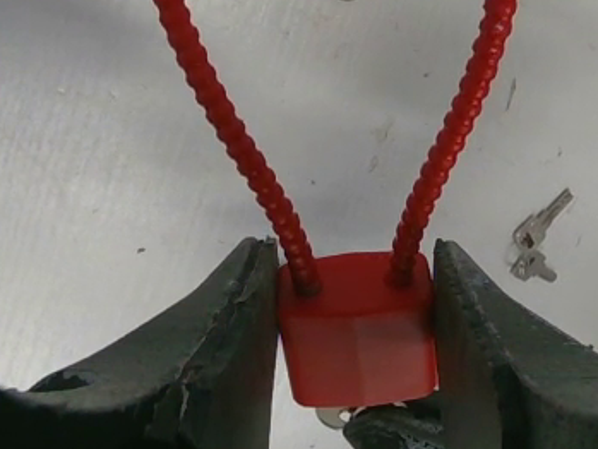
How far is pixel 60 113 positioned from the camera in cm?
19.5

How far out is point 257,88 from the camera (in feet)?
0.727

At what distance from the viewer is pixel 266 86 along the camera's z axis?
223 millimetres

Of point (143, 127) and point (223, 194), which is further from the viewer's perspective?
point (223, 194)

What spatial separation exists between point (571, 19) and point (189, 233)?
0.186 metres

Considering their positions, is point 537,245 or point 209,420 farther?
point 537,245

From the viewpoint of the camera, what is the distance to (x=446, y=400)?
0.388 ft

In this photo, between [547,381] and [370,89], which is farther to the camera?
[370,89]

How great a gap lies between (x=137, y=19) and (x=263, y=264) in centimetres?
10.1

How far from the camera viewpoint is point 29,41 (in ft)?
0.595

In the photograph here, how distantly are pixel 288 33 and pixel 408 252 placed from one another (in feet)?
0.367

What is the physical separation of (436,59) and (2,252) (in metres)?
0.164

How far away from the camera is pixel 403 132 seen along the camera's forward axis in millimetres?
263

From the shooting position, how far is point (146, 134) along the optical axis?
0.211 m

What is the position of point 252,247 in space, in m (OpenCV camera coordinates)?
(-0.009, 0.004, 0.137)

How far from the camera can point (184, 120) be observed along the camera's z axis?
0.215 meters

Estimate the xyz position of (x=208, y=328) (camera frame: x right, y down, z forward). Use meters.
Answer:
(-0.012, 0.014, 0.095)

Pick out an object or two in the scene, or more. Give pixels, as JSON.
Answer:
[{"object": "red cable padlock", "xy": [358, 329]}]
